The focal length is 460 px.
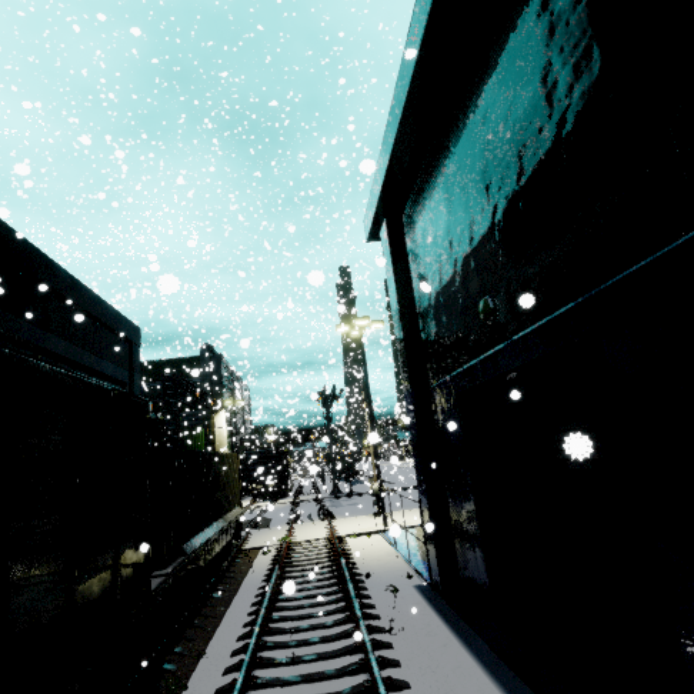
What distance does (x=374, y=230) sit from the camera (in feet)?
45.5

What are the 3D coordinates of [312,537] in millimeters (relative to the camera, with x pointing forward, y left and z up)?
(20630, 1581, -8613)

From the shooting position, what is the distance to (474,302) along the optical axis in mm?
8552

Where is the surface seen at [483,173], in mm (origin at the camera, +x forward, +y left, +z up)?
(7678, -2284, 2904)

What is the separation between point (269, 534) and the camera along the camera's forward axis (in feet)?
75.2

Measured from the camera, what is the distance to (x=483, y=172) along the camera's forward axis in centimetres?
767

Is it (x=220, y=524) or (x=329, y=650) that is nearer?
(x=329, y=650)

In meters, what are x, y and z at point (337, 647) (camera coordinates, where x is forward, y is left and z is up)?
(8.58, 0.17, -5.64)

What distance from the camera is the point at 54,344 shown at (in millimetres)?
15407

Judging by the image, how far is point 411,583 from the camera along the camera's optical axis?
12486mm

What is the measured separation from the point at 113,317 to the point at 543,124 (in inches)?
753

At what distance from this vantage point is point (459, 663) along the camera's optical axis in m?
7.68

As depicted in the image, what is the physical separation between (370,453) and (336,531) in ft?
18.0

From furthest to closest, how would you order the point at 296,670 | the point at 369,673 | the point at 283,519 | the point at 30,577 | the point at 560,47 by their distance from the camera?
1. the point at 283,519
2. the point at 296,670
3. the point at 369,673
4. the point at 560,47
5. the point at 30,577

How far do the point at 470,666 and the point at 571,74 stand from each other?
8.66 m

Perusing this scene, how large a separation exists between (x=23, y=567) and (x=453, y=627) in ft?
25.7

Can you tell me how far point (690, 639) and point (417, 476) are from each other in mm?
8053

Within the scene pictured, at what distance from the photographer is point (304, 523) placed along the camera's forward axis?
25280 millimetres

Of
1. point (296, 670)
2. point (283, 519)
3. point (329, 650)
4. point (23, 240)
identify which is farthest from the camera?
point (283, 519)

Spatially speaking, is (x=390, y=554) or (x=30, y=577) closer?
(x=30, y=577)

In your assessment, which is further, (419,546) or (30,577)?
(419,546)

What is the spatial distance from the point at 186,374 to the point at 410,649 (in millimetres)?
41900

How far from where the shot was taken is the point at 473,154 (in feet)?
26.2
